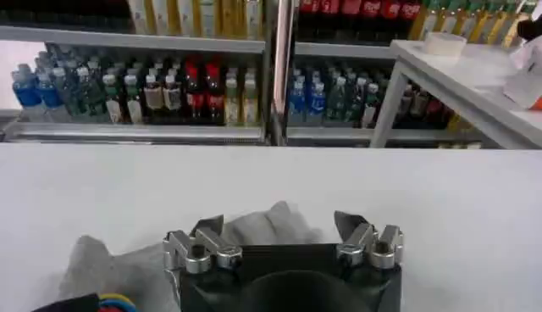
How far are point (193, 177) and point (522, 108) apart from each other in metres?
0.566

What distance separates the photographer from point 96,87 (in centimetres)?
100.0

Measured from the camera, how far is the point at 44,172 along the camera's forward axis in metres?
0.257

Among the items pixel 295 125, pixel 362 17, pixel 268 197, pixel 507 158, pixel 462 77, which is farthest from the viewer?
pixel 295 125

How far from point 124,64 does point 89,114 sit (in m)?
0.236

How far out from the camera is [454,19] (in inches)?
38.76

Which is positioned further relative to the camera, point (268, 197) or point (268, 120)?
point (268, 120)

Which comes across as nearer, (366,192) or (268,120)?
(366,192)

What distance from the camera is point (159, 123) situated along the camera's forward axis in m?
1.085

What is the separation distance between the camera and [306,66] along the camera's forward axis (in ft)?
3.938

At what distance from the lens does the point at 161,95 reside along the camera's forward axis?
102.3cm

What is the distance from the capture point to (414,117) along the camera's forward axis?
1176mm

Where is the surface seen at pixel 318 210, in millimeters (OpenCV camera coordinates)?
(38, 43, 246)

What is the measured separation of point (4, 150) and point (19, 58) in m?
1.710

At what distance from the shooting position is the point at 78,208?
0.743 feet

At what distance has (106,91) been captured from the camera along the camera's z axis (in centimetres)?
100.5

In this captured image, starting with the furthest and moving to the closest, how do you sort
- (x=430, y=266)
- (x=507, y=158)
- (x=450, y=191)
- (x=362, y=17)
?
1. (x=362, y=17)
2. (x=507, y=158)
3. (x=450, y=191)
4. (x=430, y=266)

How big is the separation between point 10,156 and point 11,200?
0.071 m

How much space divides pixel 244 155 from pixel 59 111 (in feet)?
3.492

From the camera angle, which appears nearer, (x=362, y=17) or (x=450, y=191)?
(x=450, y=191)

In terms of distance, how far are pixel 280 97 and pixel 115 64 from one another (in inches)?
26.62

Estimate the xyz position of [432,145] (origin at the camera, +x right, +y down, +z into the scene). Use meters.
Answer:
(0.672, -0.067, 1.185)

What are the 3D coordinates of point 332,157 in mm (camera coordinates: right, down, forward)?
(65, -4, 312)
